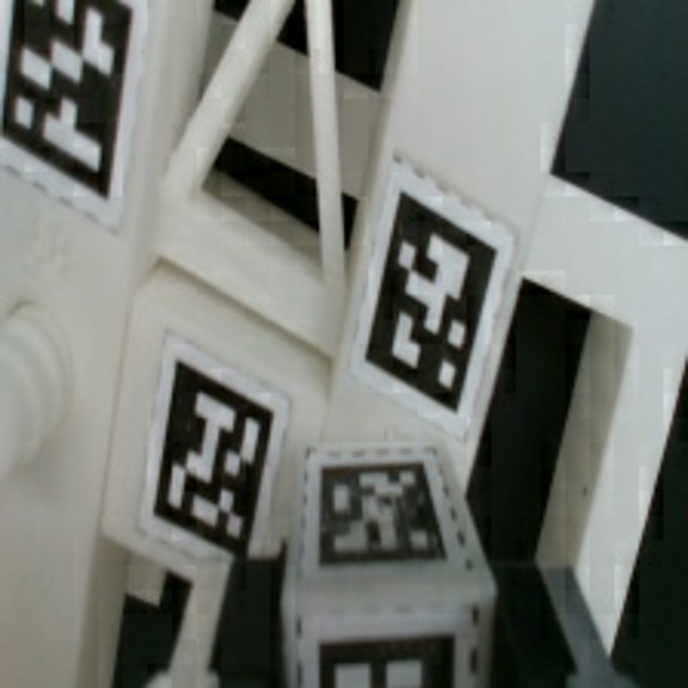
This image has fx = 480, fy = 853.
Q: distance from camera to the surface at (81, 274)? Answer in cm. No need to be exact. Answer in a sentence.
A: It's about 8 centimetres away.
Q: The surface at (443, 336) — depth? Answer in cm. No need to be exact. Tell me briefly.
A: Around 9 centimetres.
Q: Which is the far one, the surface at (259, 274) or the surface at (606, 554)? Answer in a sentence.
A: My answer is the surface at (606, 554).
